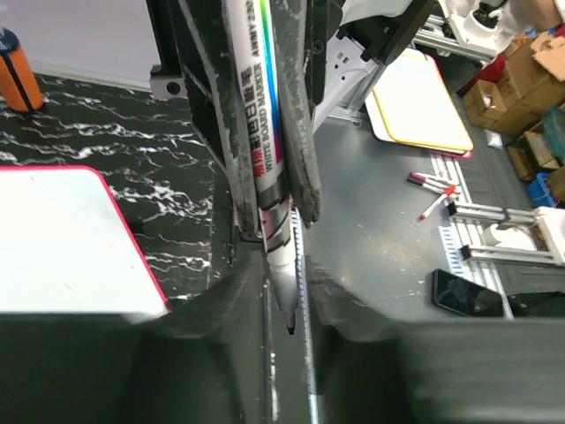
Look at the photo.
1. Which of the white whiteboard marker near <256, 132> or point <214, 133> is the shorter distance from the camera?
white whiteboard marker near <256, 132>
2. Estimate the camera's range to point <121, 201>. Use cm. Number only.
60
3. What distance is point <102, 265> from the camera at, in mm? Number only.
480
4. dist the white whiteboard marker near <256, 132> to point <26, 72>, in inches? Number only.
26
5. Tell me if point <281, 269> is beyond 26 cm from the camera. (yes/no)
no
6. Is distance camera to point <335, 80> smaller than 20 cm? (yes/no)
no
